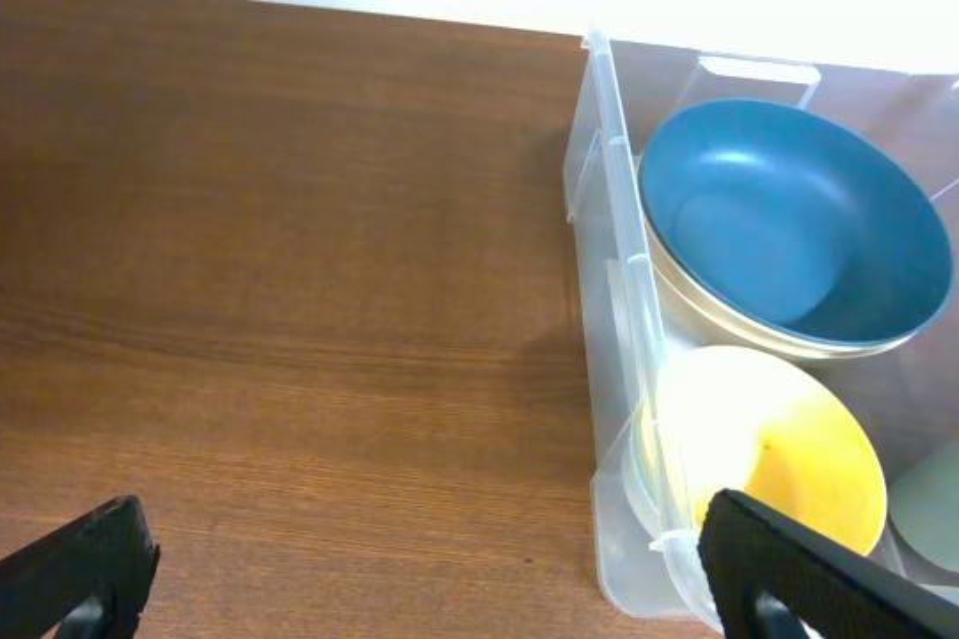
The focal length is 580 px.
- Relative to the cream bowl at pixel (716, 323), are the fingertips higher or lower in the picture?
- The fingertips are lower in the picture.
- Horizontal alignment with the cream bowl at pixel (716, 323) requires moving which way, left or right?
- It's right for the cream bowl at pixel (716, 323).
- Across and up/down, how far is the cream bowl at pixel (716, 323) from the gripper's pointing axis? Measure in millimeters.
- It's 169 millimeters right and 80 millimeters down in the gripper's frame.
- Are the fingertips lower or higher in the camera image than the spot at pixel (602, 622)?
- The fingertips are higher in the camera image.
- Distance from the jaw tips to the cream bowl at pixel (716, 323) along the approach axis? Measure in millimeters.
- 237 millimeters more.
